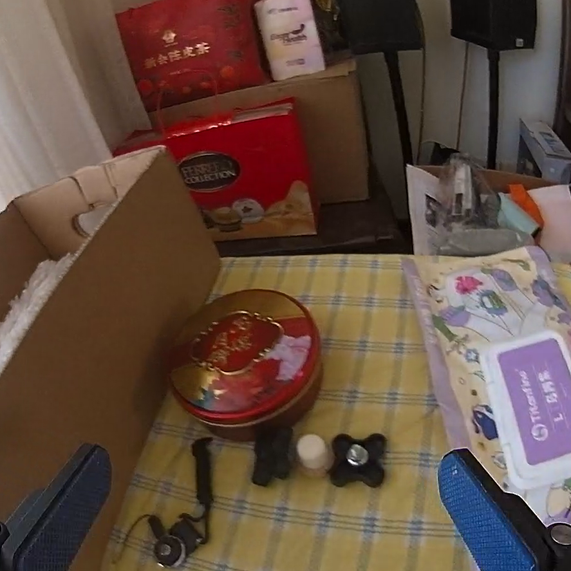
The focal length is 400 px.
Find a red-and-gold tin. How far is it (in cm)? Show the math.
Pixel: (247, 354)
Opposite edges: (172, 391), (319, 338)
Size in pixels = √((319 - 172)² + (391 - 338)²) = 156 px
Physical size ≈ 10.9 cm
Depth = focal length × physical size / size in pixels = 400 × 10.9 / 156 = 27.9 cm
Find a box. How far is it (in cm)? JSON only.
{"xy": [86, 377], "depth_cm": 23.3}
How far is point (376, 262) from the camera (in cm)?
36.7
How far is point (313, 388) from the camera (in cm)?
27.5
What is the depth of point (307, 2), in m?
0.49
